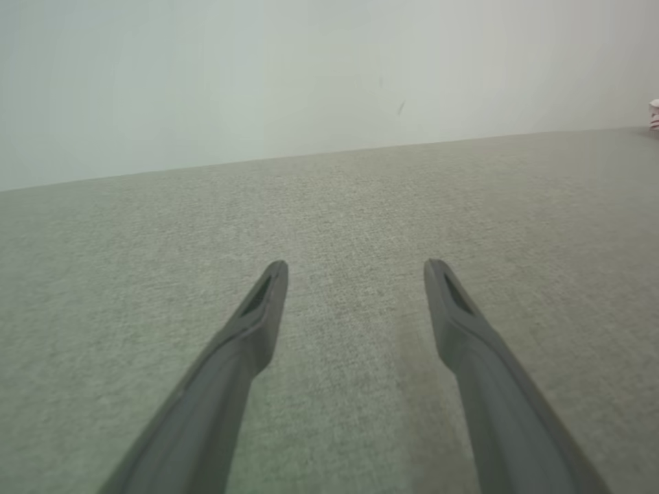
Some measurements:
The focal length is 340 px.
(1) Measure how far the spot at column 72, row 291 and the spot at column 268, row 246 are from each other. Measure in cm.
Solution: Looks like 8.9 cm.
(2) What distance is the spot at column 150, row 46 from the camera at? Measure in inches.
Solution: It's roughly 15.3 in from the lens.
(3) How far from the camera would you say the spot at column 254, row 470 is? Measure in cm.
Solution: Close to 9.1 cm.
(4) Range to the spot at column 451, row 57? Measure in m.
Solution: 0.473 m.
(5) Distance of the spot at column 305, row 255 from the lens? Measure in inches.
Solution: Approximately 6.5 in.
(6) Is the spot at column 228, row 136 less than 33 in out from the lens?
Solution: Yes.
